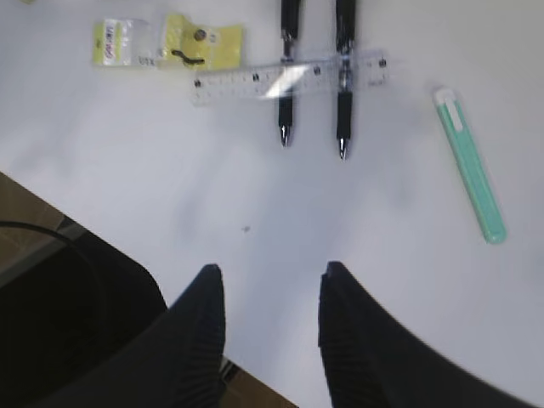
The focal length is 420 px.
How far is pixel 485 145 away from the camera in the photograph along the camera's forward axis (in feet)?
1.084

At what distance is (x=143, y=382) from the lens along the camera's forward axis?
65 millimetres

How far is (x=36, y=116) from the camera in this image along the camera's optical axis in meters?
0.369

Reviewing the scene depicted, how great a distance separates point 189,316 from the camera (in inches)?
3.41

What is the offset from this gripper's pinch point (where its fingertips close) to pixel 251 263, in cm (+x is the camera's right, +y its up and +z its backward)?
(-1.7, -3.7, -22.2)

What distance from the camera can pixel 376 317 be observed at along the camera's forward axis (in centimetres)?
8.7

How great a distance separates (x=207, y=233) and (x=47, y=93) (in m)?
0.188

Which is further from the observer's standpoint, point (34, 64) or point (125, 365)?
point (34, 64)

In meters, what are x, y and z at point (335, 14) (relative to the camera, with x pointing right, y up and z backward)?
(0.051, 0.143, -0.348)

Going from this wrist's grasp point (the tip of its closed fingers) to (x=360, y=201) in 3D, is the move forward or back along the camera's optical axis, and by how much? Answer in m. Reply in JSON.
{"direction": "forward", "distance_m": 0.216}

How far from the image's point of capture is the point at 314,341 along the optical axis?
1.103ft

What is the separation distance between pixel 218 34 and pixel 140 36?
68 mm

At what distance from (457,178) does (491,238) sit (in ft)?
0.170

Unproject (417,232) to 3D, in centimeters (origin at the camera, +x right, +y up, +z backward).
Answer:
(11.4, -3.5, -33.2)

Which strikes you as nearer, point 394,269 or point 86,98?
point 394,269

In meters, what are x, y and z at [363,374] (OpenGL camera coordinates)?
(0.016, -0.034, -0.076)

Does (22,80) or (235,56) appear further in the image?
(22,80)

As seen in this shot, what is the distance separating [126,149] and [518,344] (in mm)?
350

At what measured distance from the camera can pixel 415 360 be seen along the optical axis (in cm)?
7.2

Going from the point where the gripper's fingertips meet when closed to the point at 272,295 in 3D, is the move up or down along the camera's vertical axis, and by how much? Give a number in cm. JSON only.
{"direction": "down", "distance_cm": 6.2}

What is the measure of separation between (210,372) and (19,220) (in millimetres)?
1223

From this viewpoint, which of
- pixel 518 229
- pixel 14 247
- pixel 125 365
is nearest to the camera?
pixel 125 365

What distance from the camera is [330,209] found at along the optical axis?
33.9cm

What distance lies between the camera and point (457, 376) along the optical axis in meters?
0.068

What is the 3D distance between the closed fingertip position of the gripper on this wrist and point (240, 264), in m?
0.228

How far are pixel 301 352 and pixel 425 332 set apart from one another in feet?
0.323

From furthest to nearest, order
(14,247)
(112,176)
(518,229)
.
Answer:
1. (14,247)
2. (112,176)
3. (518,229)
